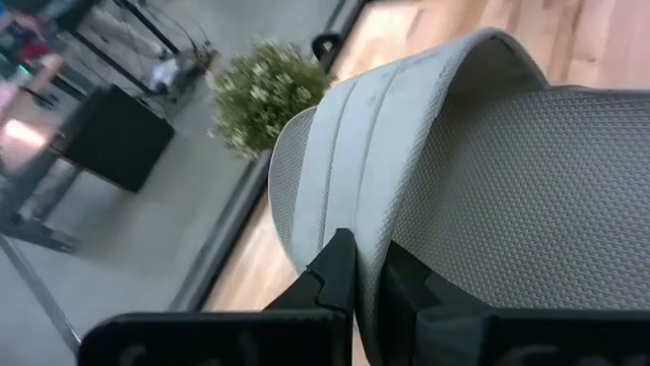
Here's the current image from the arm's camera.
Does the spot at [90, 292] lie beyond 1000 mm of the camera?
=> yes
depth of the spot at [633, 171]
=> The depth is 11.6 cm.
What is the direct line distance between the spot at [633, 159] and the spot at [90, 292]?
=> Around 269.1 cm, point to point.
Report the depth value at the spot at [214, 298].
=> 53.1 cm.
